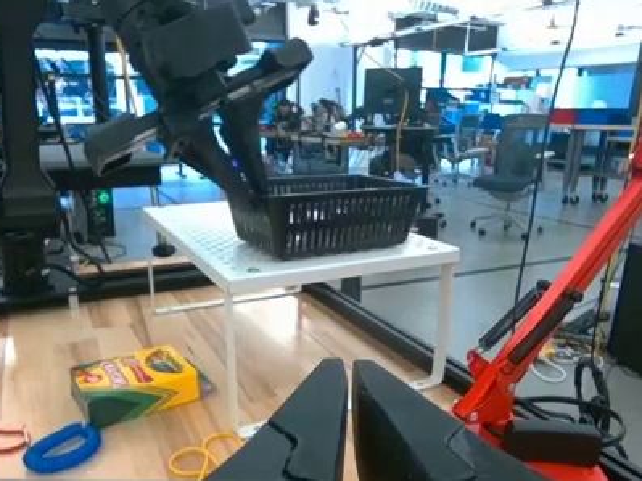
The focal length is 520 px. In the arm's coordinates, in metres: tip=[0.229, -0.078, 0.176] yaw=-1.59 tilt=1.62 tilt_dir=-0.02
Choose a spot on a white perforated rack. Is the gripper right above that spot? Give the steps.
White perforated rack: pixel (240, 269)
Spot straight below the gripper: below the image
Gap right in the image ≈ -0.061 m
Gap up in the image ≈ 0.287 m
Image right, in the arm's axes = (cos(yaw), sin(yaw)) = (cos(-1.59), sin(-1.59)) = (-0.019, -1.000)
Image up, in the arm's axes = (-sin(yaw), cos(yaw)) = (1.000, -0.019)
Move = gap right × image right + gap up × image up = -0.061 × (-0.019, -1.000) + 0.287 × (1.000, -0.019) = (0.288, 0.056) m
Goal = tip + move = (0.229, -0.078) + (0.288, 0.056) = (0.517, -0.022) m
Distance to move = √(0.288² + 0.056²) = 0.293 m
Lined up (within 0.02 m)? 0.293 ≥ 0.02, so no
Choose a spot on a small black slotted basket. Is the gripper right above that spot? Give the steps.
Small black slotted basket: pixel (322, 214)
Spot straight below the gripper: below the image
Gap right in the image ≈ 0.000 m
Gap up in the image ≈ 0.292 m
Image right, in the arm's axes = (cos(yaw), sin(yaw)) = (cos(-1.59), sin(-1.59)) = (-0.019, -1.000)
Image up, in the arm's axes = (-sin(yaw), cos(yaw)) = (1.000, -0.019)
Move = gap right × image right + gap up × image up = 0.000 × (-0.019, -1.000) + 0.292 × (1.000, -0.019) = (0.292, -0.006) m
Goal = tip + move = (0.229, -0.078) + (0.292, -0.006) = (0.521, -0.084) m
Distance to move = √(0.292² + (-0.006)²) = 0.292 m
Lined up (within 0.02 m)? 0.292 ≥ 0.02, so no
